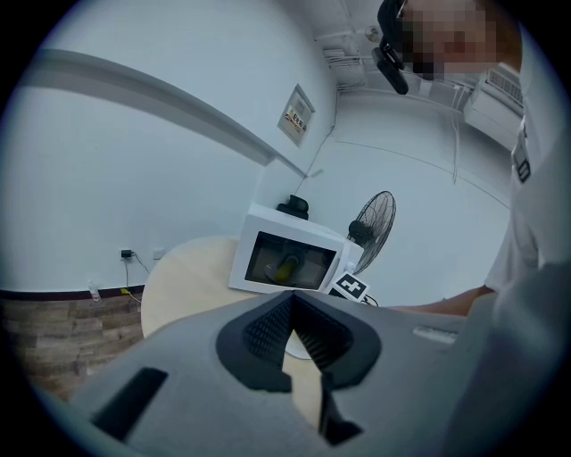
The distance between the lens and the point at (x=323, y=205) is 171.3 cm.
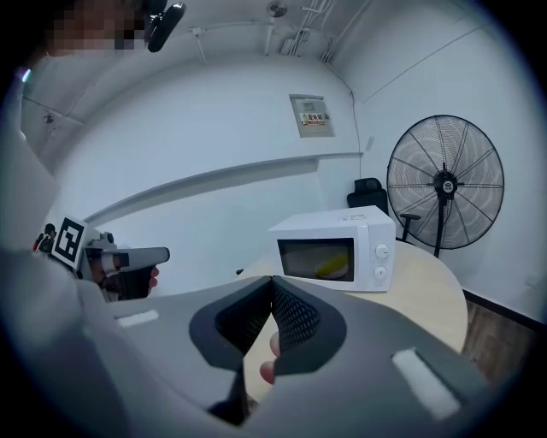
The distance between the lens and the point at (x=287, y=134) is 116.3 cm.
